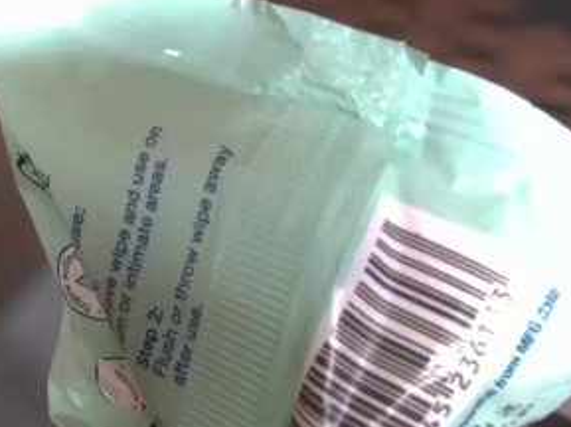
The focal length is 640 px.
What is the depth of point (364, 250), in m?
0.07
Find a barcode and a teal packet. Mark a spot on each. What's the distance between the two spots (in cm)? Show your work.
Barcode: pixel (396, 364), depth: about 6.7 cm
Teal packet: pixel (366, 263), depth: about 6.6 cm
Offset across the image: about 1.1 cm
Depth offset = 6.7 - 6.6 = 0.1 cm
Straight-line distance = sqrt(offset across the image^2 + depth offset^2) = sqrt(1.1^2 + 0.1^2) = 1.1 cm
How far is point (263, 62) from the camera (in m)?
0.08
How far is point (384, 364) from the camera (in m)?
0.07
